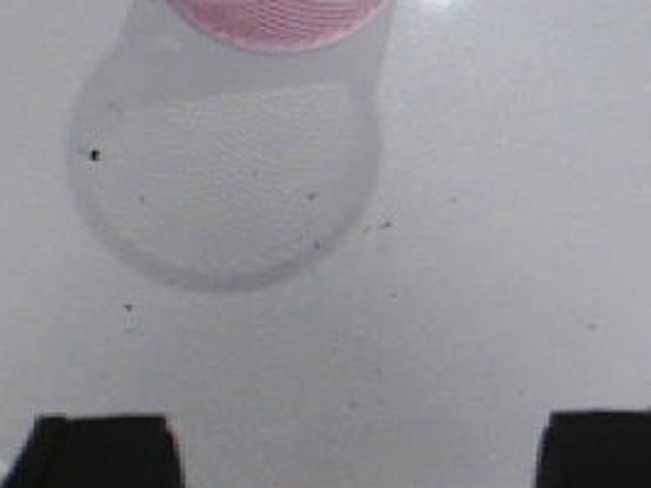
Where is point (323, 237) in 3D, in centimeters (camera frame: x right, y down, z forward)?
(-0.1, -0.2, 34.5)

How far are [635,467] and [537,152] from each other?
0.847ft

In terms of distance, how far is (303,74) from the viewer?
0.363 m

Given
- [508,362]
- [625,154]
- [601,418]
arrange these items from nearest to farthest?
1. [601,418]
2. [508,362]
3. [625,154]

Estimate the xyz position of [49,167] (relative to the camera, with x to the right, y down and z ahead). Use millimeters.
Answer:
(-81, -23, 351)

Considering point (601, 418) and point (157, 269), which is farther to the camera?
point (157, 269)

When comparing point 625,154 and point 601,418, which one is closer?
point 601,418

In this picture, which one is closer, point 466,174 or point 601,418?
point 601,418

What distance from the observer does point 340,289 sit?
340mm

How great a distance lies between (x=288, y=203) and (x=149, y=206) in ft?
0.132

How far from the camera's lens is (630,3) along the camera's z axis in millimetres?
373

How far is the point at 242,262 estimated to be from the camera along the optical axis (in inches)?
13.48

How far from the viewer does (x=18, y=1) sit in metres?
0.370

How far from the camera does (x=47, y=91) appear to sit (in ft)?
1.179

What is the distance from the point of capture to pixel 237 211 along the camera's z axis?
1.140 ft

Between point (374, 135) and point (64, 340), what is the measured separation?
107 mm

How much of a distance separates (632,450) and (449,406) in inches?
8.84

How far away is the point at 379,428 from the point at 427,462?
0.016 m

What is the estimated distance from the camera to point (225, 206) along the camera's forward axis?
0.348m

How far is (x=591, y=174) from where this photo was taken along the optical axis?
1.159 ft

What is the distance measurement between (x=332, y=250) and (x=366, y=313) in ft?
0.069

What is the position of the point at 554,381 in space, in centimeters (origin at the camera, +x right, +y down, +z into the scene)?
(6.3, 3.8, 33.3)

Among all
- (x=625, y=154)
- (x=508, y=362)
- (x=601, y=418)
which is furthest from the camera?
(x=625, y=154)
